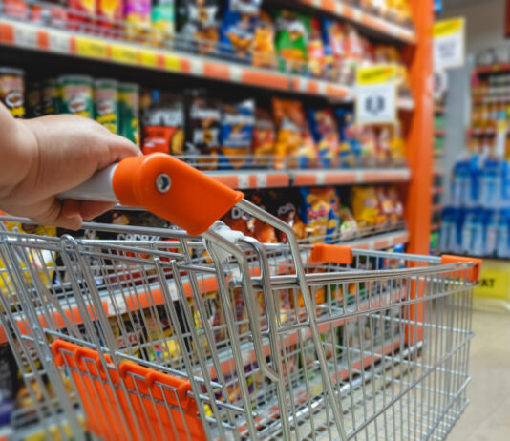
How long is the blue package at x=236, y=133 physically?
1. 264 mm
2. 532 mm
1

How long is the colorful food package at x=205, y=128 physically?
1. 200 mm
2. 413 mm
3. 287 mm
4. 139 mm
3

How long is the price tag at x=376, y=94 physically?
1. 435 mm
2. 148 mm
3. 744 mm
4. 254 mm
4

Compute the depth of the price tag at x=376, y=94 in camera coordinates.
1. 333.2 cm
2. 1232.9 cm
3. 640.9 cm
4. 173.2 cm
1

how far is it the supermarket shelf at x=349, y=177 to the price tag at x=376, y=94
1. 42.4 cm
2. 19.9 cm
1

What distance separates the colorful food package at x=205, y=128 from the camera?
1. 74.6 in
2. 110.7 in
2

